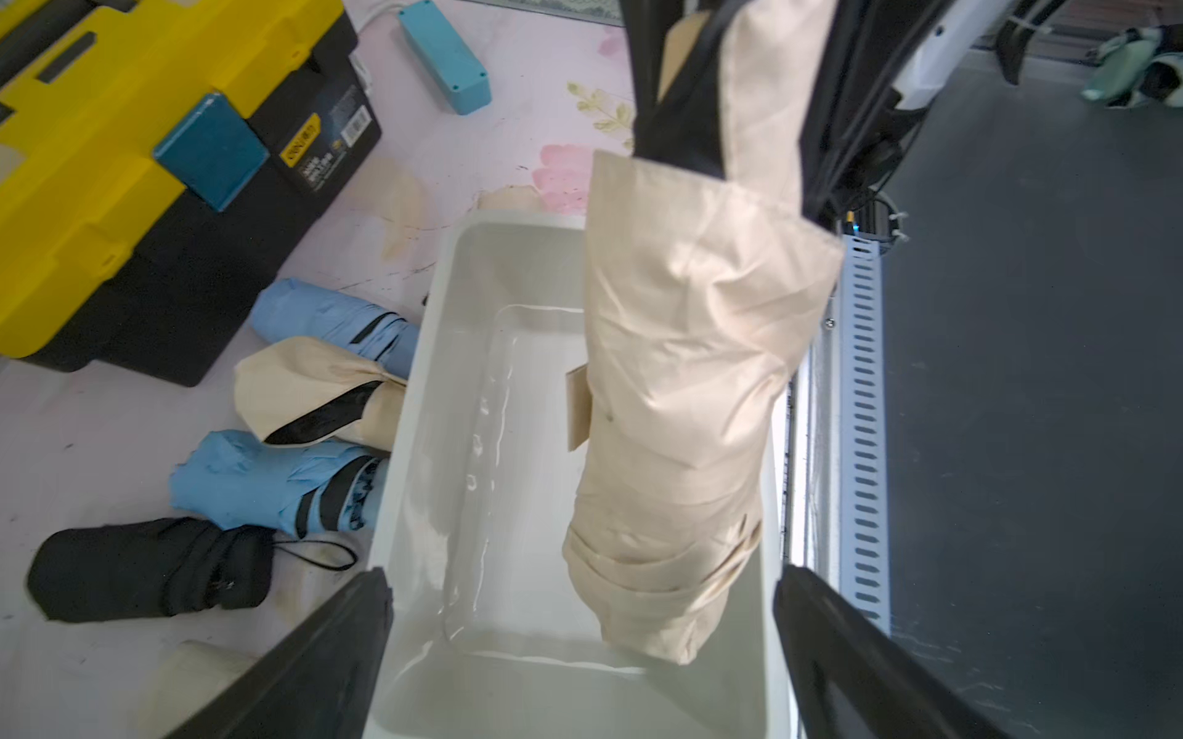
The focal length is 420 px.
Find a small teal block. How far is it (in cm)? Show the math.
Position in the image: (441, 50)
Endpoints: (427, 69), (464, 43)
Apparent size = √((464 - 427)² + (69 - 43)²) = 45 px
Real size ≈ 5.5 cm
Distance from the camera = focal length · real size / apparent size = 420 · 5.5 / 45 = 51.3 cm
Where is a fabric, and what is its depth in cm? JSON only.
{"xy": [712, 270], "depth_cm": 8.4}
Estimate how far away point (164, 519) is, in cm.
33.0
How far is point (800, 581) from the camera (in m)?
0.090
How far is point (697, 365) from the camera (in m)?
0.094
